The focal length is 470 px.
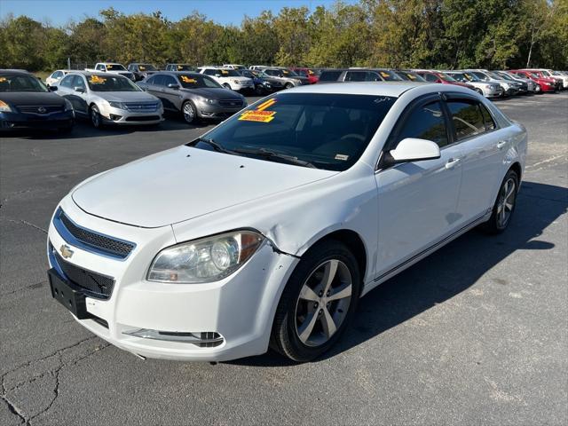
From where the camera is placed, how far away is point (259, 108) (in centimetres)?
414

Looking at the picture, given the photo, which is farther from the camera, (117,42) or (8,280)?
(117,42)

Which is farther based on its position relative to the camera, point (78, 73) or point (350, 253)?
point (78, 73)

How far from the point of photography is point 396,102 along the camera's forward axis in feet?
11.3

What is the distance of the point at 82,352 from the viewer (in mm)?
2898

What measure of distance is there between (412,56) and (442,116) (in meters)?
42.8

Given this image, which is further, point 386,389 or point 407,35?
point 407,35

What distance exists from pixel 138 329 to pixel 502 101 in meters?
29.3

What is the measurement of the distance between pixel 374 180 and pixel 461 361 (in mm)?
1239

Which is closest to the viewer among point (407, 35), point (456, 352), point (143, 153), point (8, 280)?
point (456, 352)

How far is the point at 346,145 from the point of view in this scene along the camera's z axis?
3.23m

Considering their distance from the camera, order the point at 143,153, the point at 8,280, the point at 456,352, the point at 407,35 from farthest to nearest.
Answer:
the point at 407,35 > the point at 143,153 > the point at 8,280 > the point at 456,352

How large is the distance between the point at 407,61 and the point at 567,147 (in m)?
34.8

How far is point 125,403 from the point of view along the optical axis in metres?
2.46

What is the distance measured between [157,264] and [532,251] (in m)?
3.96

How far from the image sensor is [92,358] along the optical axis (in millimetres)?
2838

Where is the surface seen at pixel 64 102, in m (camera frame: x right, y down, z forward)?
(-5.40, -2.72, 11.52)

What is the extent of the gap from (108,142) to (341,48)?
40488 millimetres

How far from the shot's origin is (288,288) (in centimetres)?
250

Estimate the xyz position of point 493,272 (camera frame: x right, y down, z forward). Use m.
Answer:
(1.86, 0.53, 4.17)

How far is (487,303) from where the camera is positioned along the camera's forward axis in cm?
361

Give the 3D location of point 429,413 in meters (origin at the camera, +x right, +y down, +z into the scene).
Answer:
(0.76, 1.04, 2.44)

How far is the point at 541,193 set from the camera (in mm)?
6965
